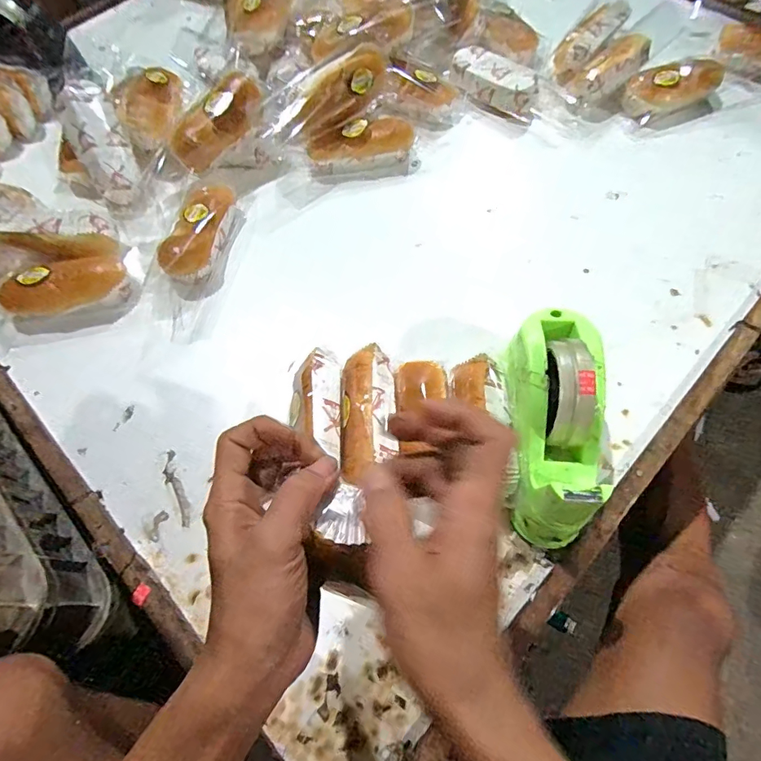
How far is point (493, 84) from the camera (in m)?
0.651
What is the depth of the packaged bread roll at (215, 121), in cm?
59.6
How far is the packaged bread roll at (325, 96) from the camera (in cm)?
59.7
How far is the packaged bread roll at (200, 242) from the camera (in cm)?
57.4
